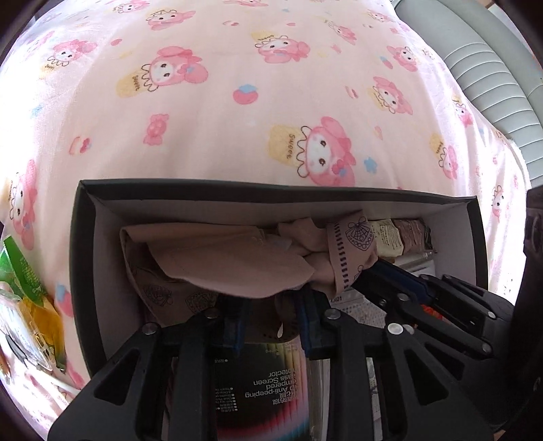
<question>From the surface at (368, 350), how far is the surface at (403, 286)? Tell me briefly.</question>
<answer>5.8 cm or so.</answer>
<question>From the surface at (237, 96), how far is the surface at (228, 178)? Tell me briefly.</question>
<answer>9.3 cm or so.</answer>
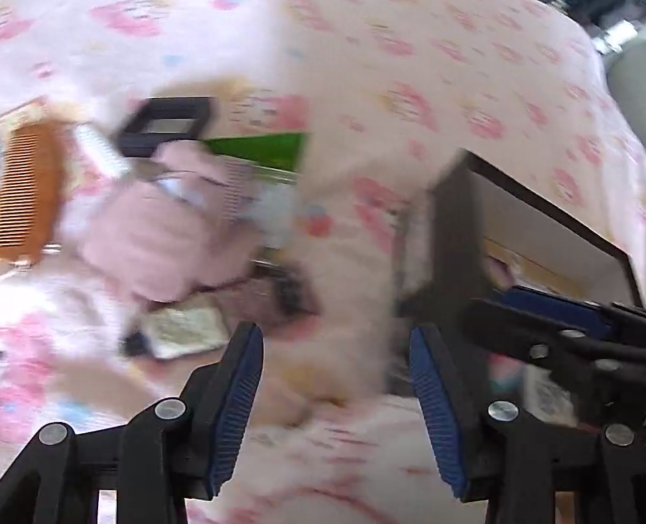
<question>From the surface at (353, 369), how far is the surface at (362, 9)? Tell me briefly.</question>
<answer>58.0 cm or so.</answer>
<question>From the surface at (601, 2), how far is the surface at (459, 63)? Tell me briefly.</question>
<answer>168.3 cm or so.</answer>
